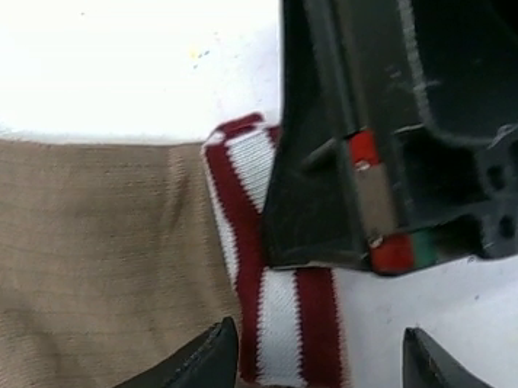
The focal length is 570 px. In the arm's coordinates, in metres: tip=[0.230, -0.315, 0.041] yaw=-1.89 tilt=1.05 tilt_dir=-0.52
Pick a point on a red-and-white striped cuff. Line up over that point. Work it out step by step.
Red-and-white striped cuff: at (293, 348)
Spot straight below the gripper: (298, 339)
Error right in the image: about -0.001 m
Error up in the image: about -0.003 m
Image right, in the arm's axes = (cos(yaw), sin(yaw)) = (cos(-1.89), sin(-1.89)) = (-0.314, -0.949)
Image up, in the arm's axes = (-sin(yaw), cos(yaw)) = (0.949, -0.314)
Move = error right * image right + error up * image up = -0.001 * (-0.314, -0.949) + (-0.003) * (0.949, -0.314) = (-0.003, 0.002) m
New position = tip + move = (0.230, -0.315) + (-0.003, 0.002) = (0.227, -0.313) m
Length of the move = sqrt((-0.003)^2 + 0.002^2) = 0.004 m
Lined up already (within 0.02 m)? 0.004 < 0.02, so yes
